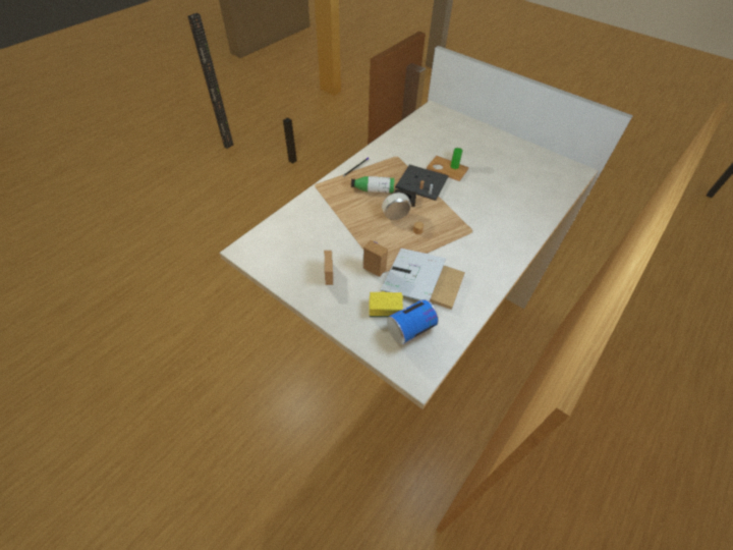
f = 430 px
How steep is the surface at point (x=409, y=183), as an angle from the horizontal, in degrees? 1
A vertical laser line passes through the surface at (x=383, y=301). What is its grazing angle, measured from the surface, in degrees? 90
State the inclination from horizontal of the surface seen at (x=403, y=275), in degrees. 9
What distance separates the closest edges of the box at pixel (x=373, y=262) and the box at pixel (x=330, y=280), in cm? 8.3
